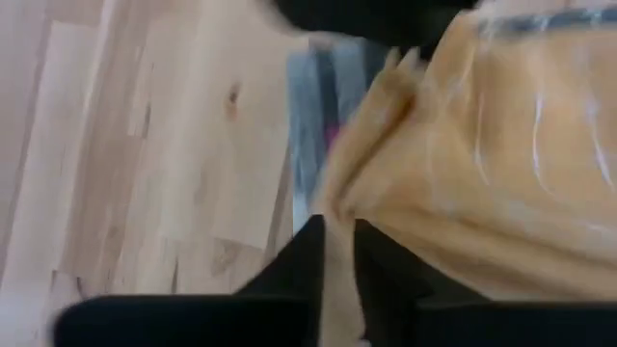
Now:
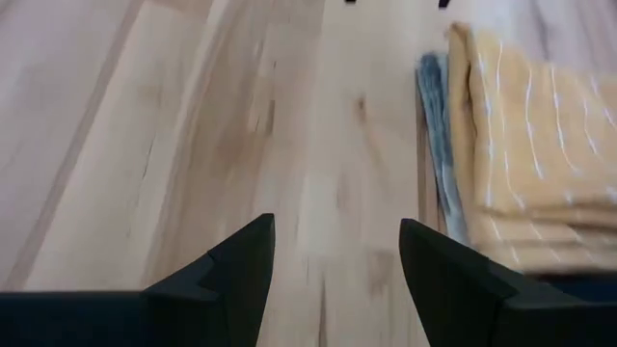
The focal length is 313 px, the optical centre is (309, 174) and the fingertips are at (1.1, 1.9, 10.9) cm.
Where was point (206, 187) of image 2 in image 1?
[99, 182]
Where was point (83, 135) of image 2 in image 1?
[25, 149]
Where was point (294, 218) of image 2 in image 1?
[158, 207]
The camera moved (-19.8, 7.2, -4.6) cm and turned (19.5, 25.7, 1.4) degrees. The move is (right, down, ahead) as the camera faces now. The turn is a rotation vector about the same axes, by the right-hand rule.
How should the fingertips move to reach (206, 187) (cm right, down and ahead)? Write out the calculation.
In image 1: (99, 182)
Lens distortion: small
With the camera's turn undone = (99, 182) rotated by (-19.5, -25.7, -1.4) degrees = (-274, 355)
Shift in x = -274 - 206 = -480 px
Pixels from centre = -274 - 309 = -583 px
Depth = (focal length * move right - pixels from centre * move ahead) / shift = (313 * (-19.8) - (-583) * (-4.6)) / (-480) = (-6197.4 - 2681.8) / (-480) = -8879.2 / (-480) = 18.5 cm
Right of the camera = (x - centre x) * depth / focal length = (206 - 309) * 18.5 / 313 = -6.1 cm
Down from the camera = (y - centre y) * depth / focal length = (187 - 174) * 18.5 / 313 = 0.8 cm
From the fingertips = (right, down, depth) - fingertips = (-6.1, 0.8, 18.5) - (1.1, 1.9, 10.9) = (-7.2, -1.1, 7.6) cm
Between the fingers? no
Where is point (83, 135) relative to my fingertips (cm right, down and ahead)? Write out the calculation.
In image 1: (25, 149)
Lens distortion: small
With the camera's turn undone = (25, 149) rotated by (-19.5, -25.7, -1.4) degrees = (-502, 308)
Shift in x = -502 - 83 = -585 px
Pixels from centre = -502 - 309 = -811 px
Depth = (focal length * move right - pixels from centre * move ahead) / shift = (313 * (-19.8) - (-811) * (-4.6)) / (-585) = (-6197.4 - 3730.6) / (-585) = -9928 / (-585) = 17.0 cm
Right of the camera = (x - centre x) * depth / focal length = (83 - 309) * 17.0 / 313 = -12.3 cm
Down from the camera = (y - centre y) * depth / focal length = (135 - 174) * 17.0 / 313 = -2.1 cm
From the fingertips = (right, down, depth) - fingertips = (-12.3, -2.1, 17.0) - (1.1, 1.9, 10.9) = (-13.4, -4.0, 6.1) cm
Between the fingers? no
